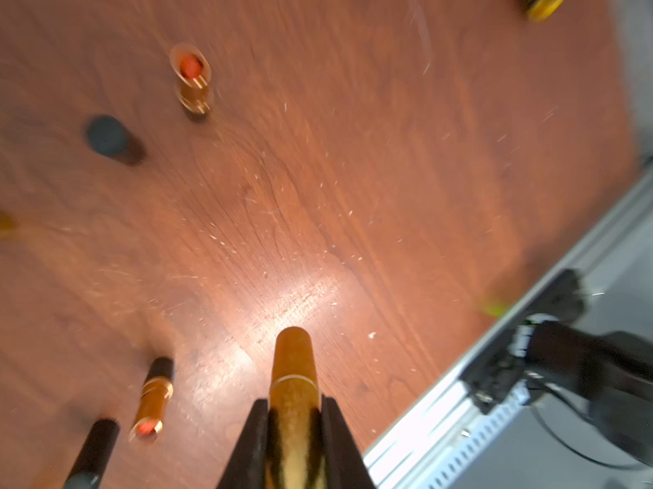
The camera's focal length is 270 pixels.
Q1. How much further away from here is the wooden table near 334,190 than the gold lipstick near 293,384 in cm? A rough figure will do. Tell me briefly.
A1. Estimated 16 cm.

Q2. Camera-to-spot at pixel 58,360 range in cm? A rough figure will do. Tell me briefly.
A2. Looks like 18 cm.

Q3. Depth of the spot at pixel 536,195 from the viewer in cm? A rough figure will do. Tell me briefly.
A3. Estimated at 35 cm.

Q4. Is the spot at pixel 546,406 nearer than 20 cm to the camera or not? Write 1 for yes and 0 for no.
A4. 0

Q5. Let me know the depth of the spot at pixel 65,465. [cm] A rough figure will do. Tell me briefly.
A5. 19 cm from the camera.

